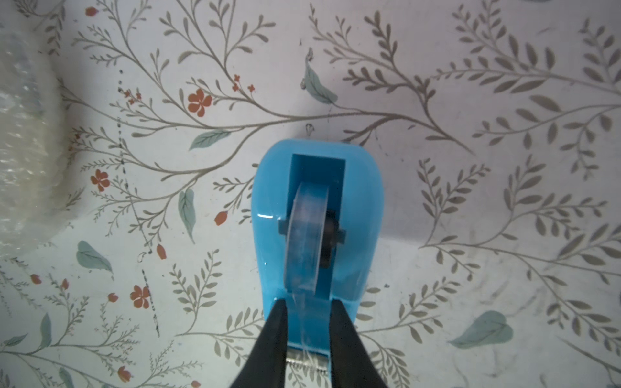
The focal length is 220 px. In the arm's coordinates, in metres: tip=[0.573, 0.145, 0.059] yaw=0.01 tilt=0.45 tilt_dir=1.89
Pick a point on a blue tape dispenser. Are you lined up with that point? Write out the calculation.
Blue tape dispenser: at (361, 218)
Spot straight below the gripper: (318, 277)
Error right in the picture ≈ 0.021 m
Error up in the picture ≈ 0.041 m
Picture right, in the arm's axes = (cos(yaw), sin(yaw)) = (cos(0.01), sin(0.01)) = (1.000, 0.010)
Picture up, in the arm's axes = (-sin(yaw), cos(yaw)) = (-0.010, 1.000)
Move = error right × picture right + error up × picture up = 0.021 × (1.000, 0.010) + 0.041 × (-0.010, 1.000) = (0.021, 0.041) m
Goal = tip + move = (0.573, 0.145) + (0.021, 0.041) = (0.594, 0.186) m
Distance to move = √(0.021² + 0.041²) = 0.046 m
Lined up (within 0.02 m)? 0.046 ≥ 0.02, so no
